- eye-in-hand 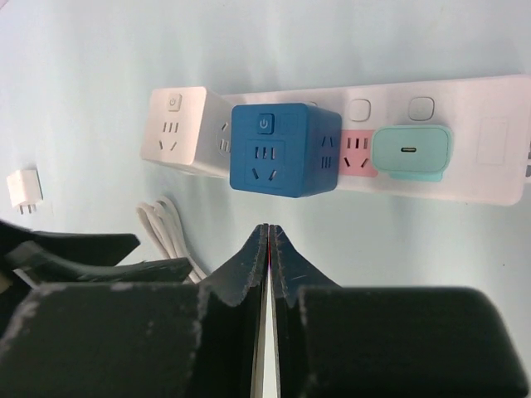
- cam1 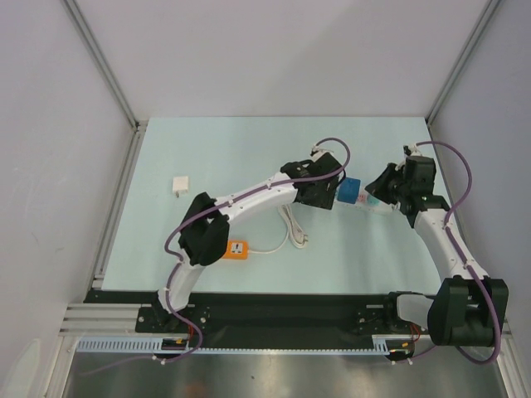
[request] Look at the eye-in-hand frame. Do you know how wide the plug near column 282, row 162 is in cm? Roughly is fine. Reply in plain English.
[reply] Close to 9cm.
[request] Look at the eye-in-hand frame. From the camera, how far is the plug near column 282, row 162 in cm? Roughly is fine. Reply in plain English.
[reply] The camera is 23cm from the plug near column 282, row 162.
